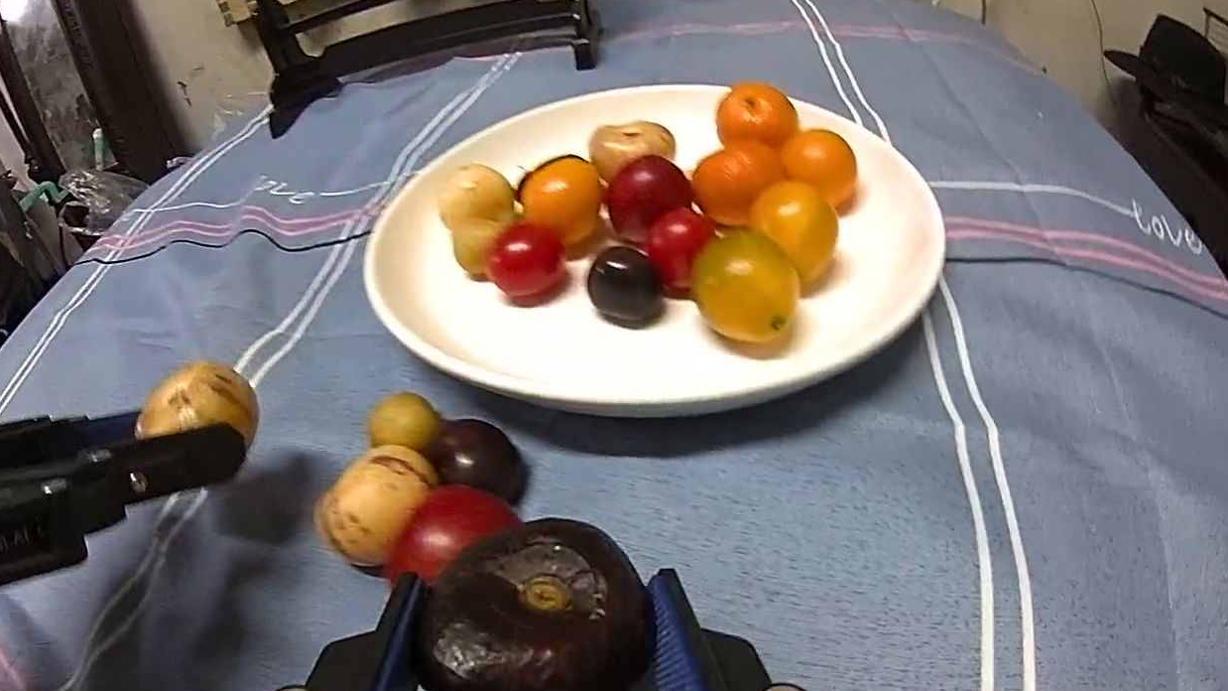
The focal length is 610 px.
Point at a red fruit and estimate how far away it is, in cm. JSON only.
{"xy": [452, 516], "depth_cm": 15.6}
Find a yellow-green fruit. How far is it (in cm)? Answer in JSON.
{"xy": [403, 417], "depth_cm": 20.7}
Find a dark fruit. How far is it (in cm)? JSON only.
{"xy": [536, 623], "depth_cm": 10.5}
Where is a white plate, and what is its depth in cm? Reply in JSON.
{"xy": [552, 354], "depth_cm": 23.2}
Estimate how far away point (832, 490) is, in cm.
17.1
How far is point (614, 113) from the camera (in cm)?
32.5
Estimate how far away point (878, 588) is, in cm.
14.9
